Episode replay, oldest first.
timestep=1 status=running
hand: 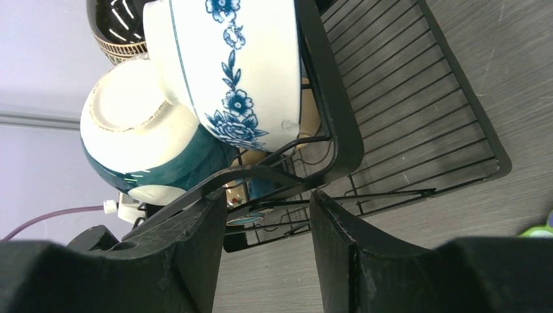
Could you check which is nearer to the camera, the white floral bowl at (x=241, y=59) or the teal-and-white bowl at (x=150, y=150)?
the white floral bowl
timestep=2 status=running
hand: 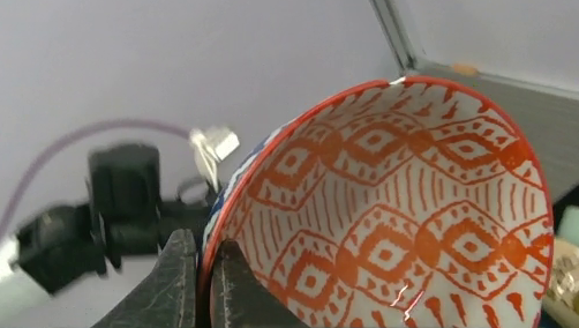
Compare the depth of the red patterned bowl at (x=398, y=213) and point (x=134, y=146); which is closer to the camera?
the red patterned bowl at (x=398, y=213)
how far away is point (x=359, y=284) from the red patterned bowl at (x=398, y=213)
3.1 centimetres
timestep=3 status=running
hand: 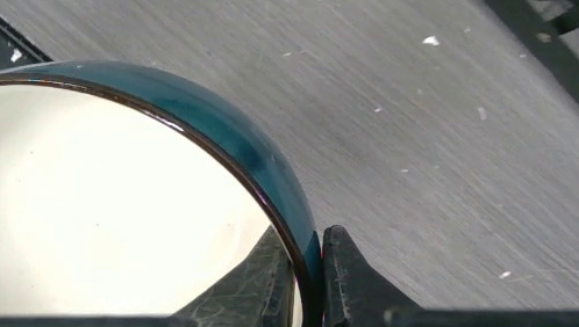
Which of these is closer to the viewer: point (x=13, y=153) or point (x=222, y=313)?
point (x=222, y=313)
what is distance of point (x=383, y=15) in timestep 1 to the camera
34.6 centimetres
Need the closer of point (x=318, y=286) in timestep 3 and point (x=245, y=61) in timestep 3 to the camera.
point (x=318, y=286) in timestep 3
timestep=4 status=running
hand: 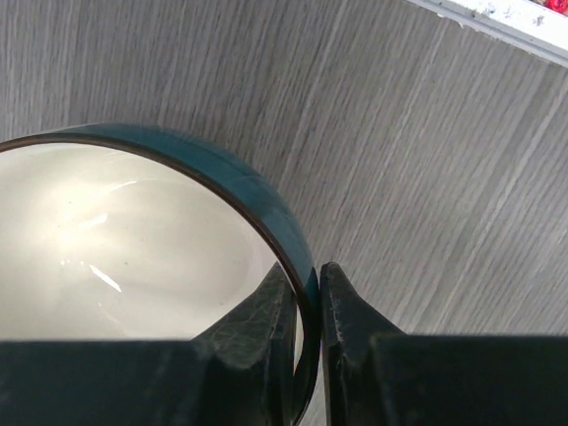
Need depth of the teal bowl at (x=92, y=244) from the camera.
15.5 centimetres
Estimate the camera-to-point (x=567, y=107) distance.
15.5 centimetres
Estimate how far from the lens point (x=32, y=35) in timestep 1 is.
55.7 centimetres
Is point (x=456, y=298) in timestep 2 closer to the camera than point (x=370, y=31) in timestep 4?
no
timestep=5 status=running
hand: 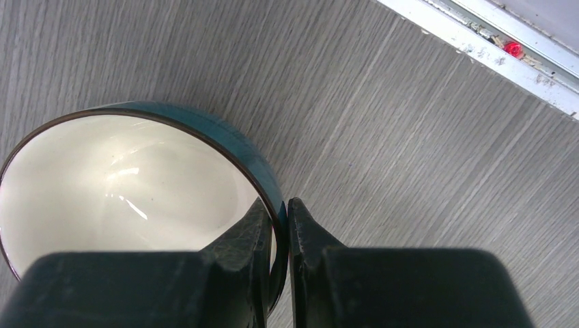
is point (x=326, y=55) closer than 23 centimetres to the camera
yes
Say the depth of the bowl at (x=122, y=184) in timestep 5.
15.0 centimetres
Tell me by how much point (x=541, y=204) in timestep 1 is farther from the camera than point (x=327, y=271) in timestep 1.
13.2 centimetres
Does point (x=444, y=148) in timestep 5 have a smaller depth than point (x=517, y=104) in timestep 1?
yes
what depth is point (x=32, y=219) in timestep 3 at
15.2 centimetres
